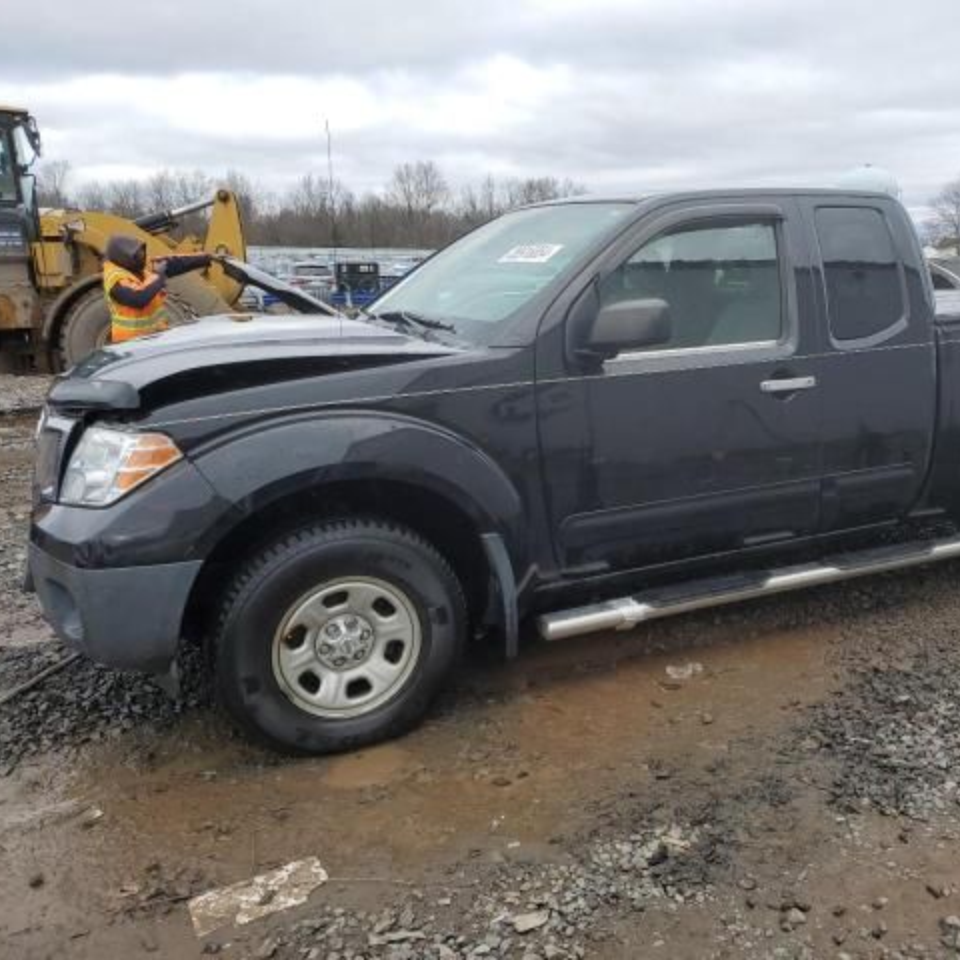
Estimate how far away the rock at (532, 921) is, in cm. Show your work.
Endpoints: (512, 926), (549, 916)
Real size ~ 10.1 cm
Size in pixels = sqrt((549 - 512)**2 + (926 - 916)**2) = 38 px
Focal length ~ 990 px
Depth = focal length * real size / size in pixels = 990 * 10.1 / 38 = 263.1 cm
